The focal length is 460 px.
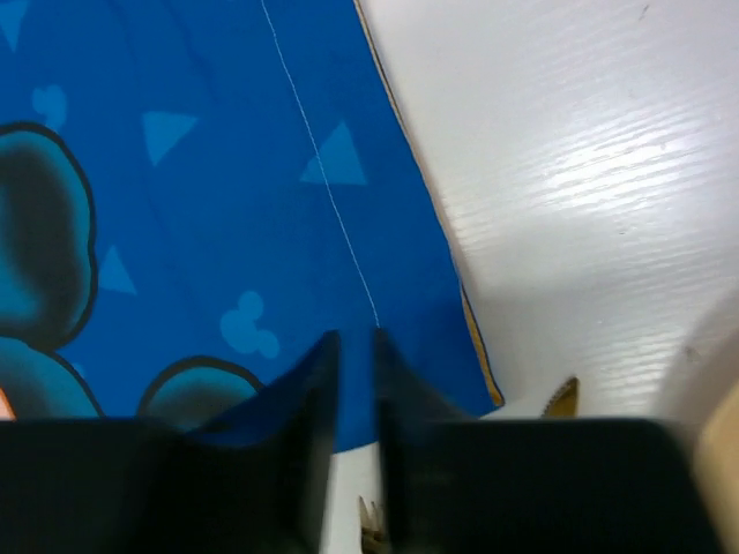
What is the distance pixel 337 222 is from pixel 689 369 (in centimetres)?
15.4

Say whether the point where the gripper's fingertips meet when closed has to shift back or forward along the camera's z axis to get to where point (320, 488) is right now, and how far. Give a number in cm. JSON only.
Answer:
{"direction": "back", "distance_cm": 5.3}

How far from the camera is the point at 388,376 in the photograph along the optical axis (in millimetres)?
102

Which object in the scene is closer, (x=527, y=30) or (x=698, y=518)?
(x=698, y=518)

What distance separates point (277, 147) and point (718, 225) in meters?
0.185

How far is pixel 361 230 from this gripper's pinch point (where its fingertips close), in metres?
0.073

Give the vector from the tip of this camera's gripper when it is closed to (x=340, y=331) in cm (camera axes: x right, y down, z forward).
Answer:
(-1.0, 0.5, 6.8)

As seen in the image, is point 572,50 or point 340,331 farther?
point 340,331

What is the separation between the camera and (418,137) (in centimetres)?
19.7

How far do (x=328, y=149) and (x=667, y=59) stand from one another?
0.449ft

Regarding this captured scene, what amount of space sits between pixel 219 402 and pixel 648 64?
0.819 feet

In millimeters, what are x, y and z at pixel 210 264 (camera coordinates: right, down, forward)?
(-85, -8, 241)

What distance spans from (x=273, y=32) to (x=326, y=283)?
122mm

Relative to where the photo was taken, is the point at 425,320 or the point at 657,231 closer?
the point at 657,231

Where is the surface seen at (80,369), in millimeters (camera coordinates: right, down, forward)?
(-187, 57, 289)

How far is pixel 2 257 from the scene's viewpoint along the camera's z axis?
0.994 feet

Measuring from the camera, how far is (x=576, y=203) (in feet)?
0.583

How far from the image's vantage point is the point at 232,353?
0.242 m

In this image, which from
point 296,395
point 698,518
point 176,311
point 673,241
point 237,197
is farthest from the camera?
point 176,311

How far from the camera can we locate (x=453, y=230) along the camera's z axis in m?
0.196

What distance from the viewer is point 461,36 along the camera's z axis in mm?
186

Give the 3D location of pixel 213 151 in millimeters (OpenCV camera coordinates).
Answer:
(-81, -66, 233)

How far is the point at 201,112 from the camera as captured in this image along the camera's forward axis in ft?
0.766

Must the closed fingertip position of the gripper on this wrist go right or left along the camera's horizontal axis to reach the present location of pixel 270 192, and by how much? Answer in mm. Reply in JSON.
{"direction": "left", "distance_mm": 44}

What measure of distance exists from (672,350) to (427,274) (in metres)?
0.098

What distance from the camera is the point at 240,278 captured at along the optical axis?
0.772 feet

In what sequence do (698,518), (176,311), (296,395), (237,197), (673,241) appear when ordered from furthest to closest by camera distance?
(176,311), (237,197), (673,241), (296,395), (698,518)
